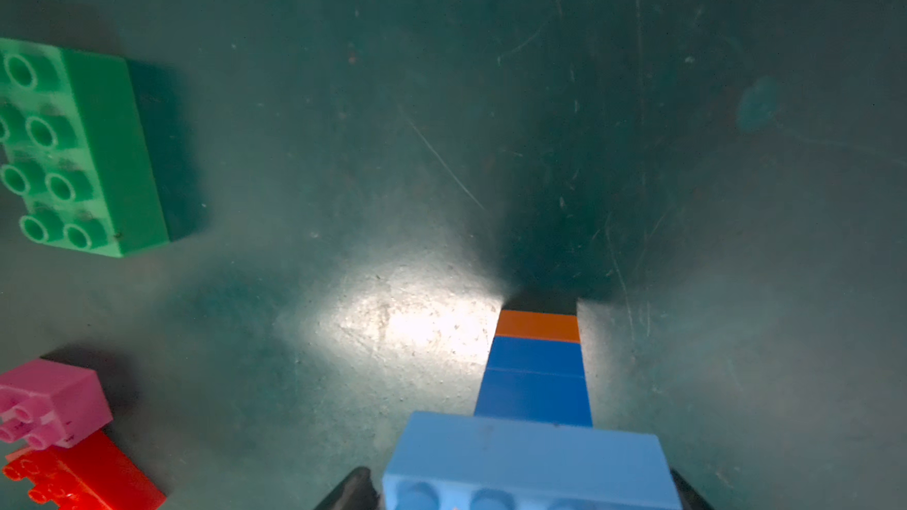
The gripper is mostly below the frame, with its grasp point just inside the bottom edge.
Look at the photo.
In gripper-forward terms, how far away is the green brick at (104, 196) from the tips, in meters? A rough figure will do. 0.06 meters
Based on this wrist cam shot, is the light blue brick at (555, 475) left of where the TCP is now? No
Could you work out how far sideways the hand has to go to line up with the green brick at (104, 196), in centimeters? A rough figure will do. Left 14 centimeters
